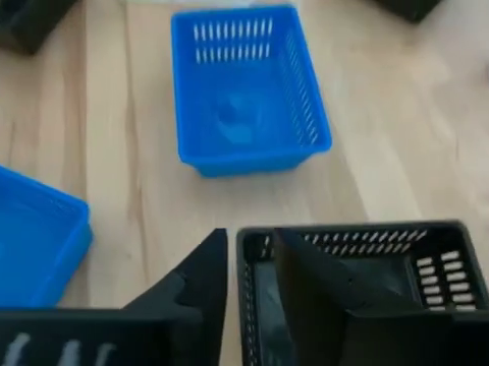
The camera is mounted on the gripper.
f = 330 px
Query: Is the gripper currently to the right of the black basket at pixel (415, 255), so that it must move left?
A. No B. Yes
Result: A. No
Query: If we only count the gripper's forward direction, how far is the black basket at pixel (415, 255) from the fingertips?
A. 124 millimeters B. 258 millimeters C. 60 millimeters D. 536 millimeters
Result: A. 124 millimeters
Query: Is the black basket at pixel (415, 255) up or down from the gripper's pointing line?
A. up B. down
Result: B. down
